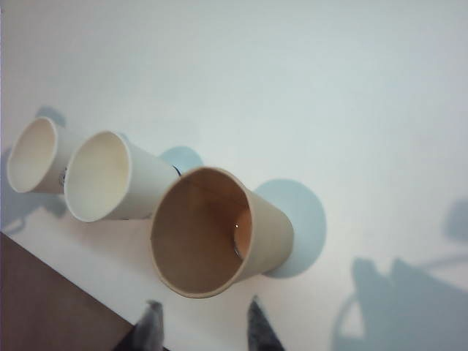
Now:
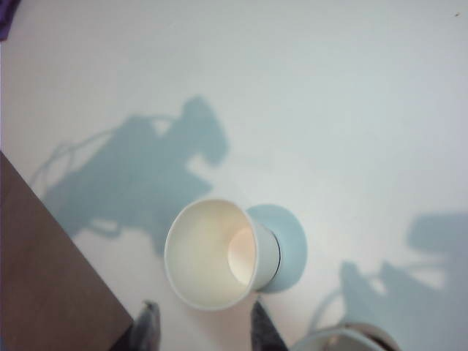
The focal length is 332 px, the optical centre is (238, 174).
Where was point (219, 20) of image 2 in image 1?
[106, 21]
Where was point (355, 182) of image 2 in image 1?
[228, 101]
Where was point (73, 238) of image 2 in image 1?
[24, 245]
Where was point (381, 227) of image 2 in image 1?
[254, 127]
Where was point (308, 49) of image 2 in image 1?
[175, 15]
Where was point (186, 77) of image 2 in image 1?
[89, 75]
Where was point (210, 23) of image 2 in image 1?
[100, 26]
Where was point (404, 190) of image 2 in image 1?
[264, 91]
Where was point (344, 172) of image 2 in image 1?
[219, 97]
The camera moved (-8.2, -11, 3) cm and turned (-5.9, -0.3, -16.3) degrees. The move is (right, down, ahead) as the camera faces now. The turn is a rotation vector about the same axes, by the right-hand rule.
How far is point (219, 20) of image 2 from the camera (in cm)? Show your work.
In image 1: (106, 21)
Lens distortion: small
With the camera's turn undone = (106, 21) rotated by (5.9, 0.3, 16.3) degrees = (156, -55)
Shift in y = -55 - 20 = -75 px
Pixels from centre = -55 - 174 = -229 px
Depth = (focal length * move down - pixels from centre * move ahead) / shift = (332 * (-11) - (-229) * 3) / (-75) = (-3652 - (-687)) / (-75) = -2965 / (-75) = 39.5 cm
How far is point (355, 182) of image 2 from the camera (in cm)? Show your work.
In image 1: (228, 101)
Lens distortion: small
With the camera's turn undone = (228, 101) rotated by (5.9, 0.3, 16.3) degrees = (256, 65)
Shift in y = 65 - 182 = -117 px
Pixels from centre = 65 - 174 = -109 px
Depth = (focal length * move down - pixels from centre * move ahead) / shift = (332 * (-11) - (-109) * 3) / (-117) = (-3652 - (-327)) / (-117) = -3325 / (-117) = 28.4 cm
